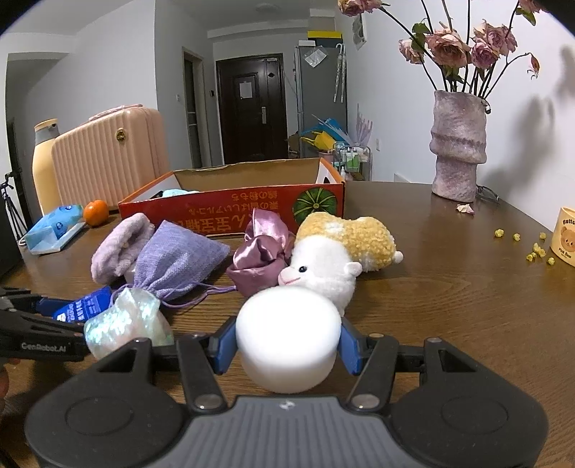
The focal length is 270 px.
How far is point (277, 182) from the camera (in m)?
0.548
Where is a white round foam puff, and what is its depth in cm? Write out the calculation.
Location: (288, 329)
Opposite edges: (237, 340), (339, 340)
Apparent size = 339 - 237 = 102 px
True size ≈ 4.7 cm
Depth = focal length × true size / apparent size = 270 × 4.7 / 102 = 12.4 cm
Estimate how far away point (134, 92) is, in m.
2.081
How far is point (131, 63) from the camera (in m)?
1.901
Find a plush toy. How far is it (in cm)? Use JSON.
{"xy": [334, 249], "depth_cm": 22.6}
